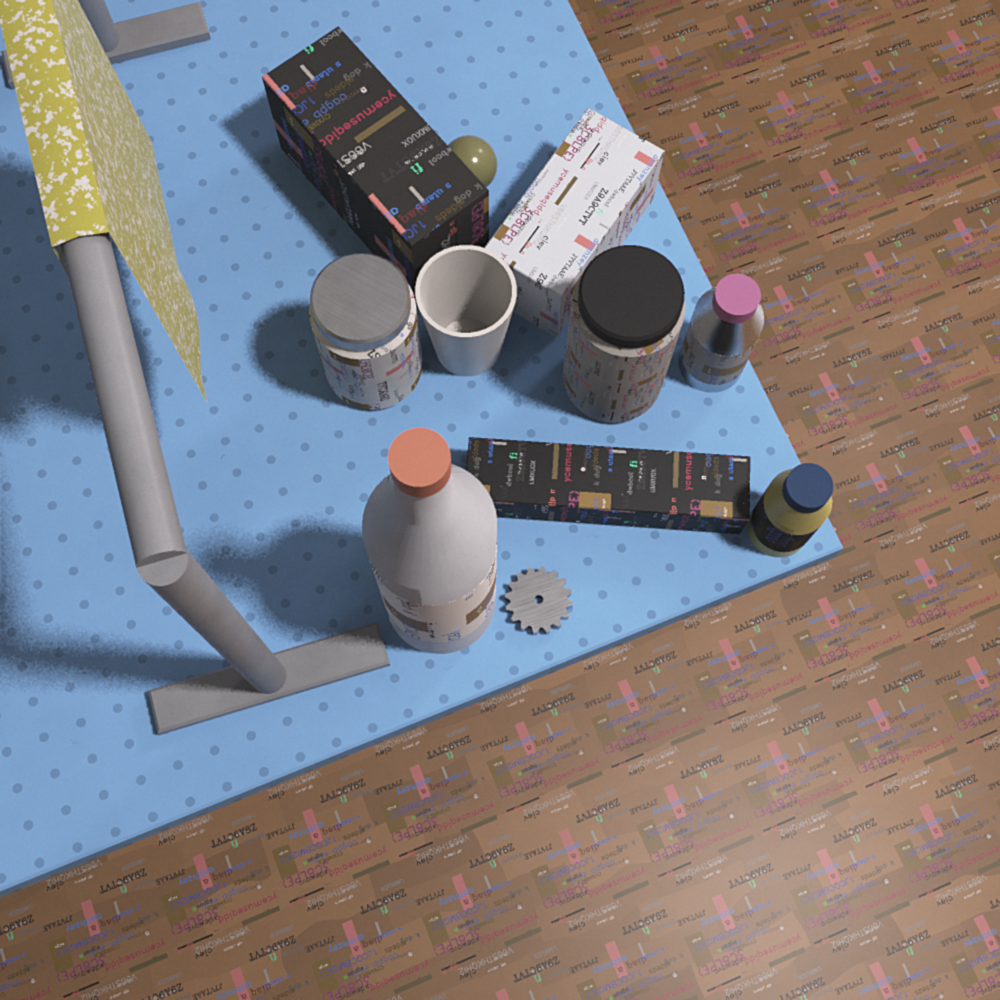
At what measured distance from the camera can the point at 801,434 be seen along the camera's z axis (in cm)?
195.0

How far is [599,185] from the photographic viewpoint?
0.940 metres

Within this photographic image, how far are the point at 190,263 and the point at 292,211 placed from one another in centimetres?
8.7

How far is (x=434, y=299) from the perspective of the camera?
93.2cm

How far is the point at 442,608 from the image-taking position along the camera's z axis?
2.546ft

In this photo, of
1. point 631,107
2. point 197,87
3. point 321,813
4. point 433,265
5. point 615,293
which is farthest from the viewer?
point 631,107

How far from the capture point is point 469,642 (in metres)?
0.900

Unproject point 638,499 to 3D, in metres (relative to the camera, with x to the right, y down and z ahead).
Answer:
(0.094, 0.000, 0.903)

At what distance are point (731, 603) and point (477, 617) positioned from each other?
108.6cm

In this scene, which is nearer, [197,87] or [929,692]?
[197,87]

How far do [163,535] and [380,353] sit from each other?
0.307 m

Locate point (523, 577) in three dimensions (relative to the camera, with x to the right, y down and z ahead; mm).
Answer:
(16, 54, 915)

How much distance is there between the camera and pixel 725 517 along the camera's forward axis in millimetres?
900

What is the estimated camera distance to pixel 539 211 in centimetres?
93.3

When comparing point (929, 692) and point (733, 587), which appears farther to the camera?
point (929, 692)

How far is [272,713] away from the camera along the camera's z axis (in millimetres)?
896

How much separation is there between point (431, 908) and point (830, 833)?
543 mm
